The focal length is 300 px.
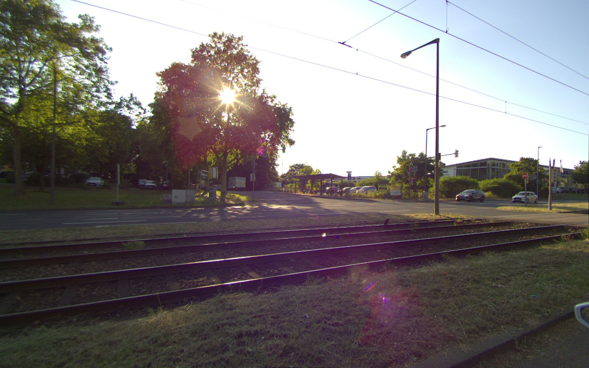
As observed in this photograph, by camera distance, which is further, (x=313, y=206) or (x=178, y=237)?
(x=313, y=206)

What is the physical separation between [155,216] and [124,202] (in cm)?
1144

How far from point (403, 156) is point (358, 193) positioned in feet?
33.8

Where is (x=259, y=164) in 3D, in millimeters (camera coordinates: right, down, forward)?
(-9324, -5101, 74861)

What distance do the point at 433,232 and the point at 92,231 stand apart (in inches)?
431

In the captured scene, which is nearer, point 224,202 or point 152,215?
point 152,215

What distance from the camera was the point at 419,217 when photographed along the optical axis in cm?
1518

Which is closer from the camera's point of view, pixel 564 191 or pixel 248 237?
pixel 248 237

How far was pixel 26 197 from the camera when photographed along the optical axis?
920 inches

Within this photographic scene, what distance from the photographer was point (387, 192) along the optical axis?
44276 millimetres

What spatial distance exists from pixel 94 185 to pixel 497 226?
4725 cm

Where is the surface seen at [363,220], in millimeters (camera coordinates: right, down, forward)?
(2992, 1451, 13474)

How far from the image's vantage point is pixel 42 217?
14101 mm

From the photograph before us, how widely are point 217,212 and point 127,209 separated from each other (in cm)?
642

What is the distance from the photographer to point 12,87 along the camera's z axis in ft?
72.0

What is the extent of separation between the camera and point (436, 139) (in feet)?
57.4

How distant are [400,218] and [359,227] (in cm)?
347

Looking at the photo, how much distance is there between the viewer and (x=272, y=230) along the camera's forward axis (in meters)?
10.2

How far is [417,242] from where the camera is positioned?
8793 millimetres

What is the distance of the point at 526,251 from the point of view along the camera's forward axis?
21.7 ft

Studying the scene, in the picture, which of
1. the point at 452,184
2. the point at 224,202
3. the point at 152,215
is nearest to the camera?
the point at 152,215

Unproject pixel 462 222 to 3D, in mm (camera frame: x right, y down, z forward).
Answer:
(7211, 1495, 13129)

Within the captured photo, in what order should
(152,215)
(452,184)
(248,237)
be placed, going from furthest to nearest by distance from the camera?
(452,184) → (152,215) → (248,237)
